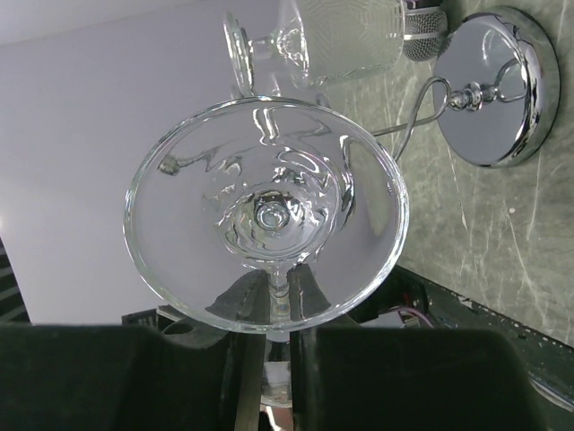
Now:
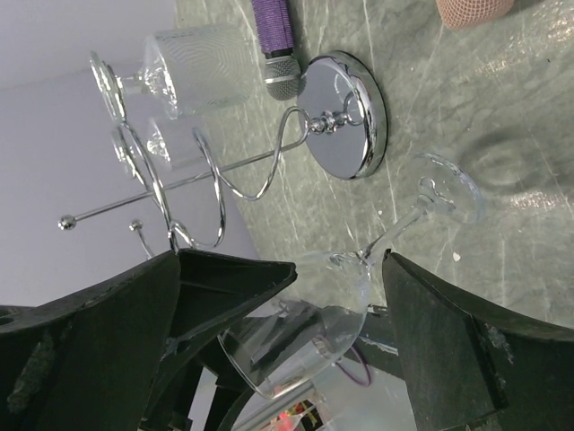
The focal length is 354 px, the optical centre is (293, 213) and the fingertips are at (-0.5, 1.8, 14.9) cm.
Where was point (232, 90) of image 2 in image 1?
[371, 60]
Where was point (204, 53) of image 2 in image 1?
[347, 15]
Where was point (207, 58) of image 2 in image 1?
[349, 22]
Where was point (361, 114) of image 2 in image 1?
[524, 91]
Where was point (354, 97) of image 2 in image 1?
[516, 67]
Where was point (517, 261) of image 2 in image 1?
out of view
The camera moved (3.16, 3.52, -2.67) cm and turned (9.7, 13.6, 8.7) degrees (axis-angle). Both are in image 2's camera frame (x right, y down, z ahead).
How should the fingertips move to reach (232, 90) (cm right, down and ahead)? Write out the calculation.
In image 1: (371, 60)
Lens distortion: small
Without the rotation = (371, 60) rotated by (-9.7, -13.6, -8.7) degrees = (266, 126)
Shift in y = 126 - 90 = 36 px
Pixels from centre = 126 - 213 = -87 px
Depth = (focal length * move down - pixels from centre * move ahead) / shift = (354 * 3.52 - (-87) * (-2.67)) / 36 = (1246.08 - 232.29) / 36 = 1013.79 / 36 = 28.2 cm
Right of the camera = (x - centre x) * depth / focal length = (232 - 293) * 28.2 / 354 = -4.9 cm
Down from the camera = (y - centre y) * depth / focal length = (90 - 213) * 28.2 / 354 = -9.8 cm
From the fingertips = (right, down, depth) - fingertips = (-4.9, -9.8, 28.2) - (-0.5, 1.8, 14.9) = (-4.4, -11.6, 13.3) cm
If I closed now, would that point be between the fingertips? no
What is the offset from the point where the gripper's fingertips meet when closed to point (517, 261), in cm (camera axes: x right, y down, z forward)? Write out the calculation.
In image 1: out of view, so can't triangulate
Depth: about 28.9 cm
Right of the camera: about 18.5 cm
Down from the camera: about 4.0 cm
From the fingertips = (right, down, depth) - fingertips = (18.5, 4.0, 28.9) - (-0.5, 1.8, 14.9) = (19.0, 2.2, 14.0) cm
If I closed now, would that point be between the fingertips? no
